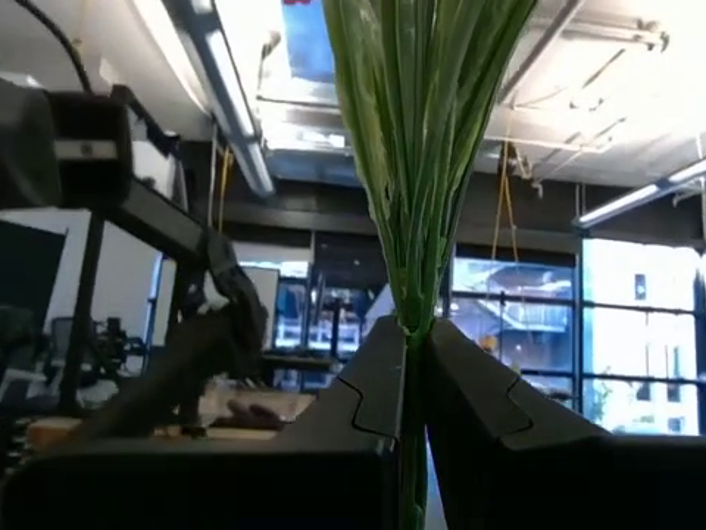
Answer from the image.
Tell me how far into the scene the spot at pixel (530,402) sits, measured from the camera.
Roughly 6.6 centimetres.
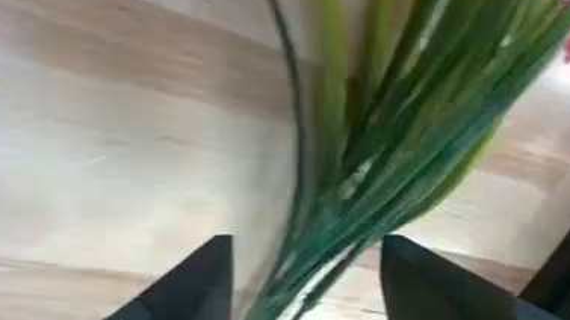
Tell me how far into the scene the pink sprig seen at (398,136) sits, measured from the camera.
Roughly 13.1 centimetres.
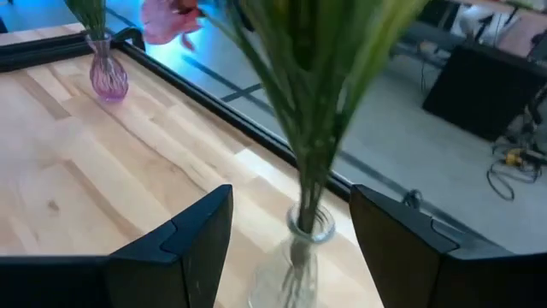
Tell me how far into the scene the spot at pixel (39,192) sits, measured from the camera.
Roughly 34.6 centimetres.
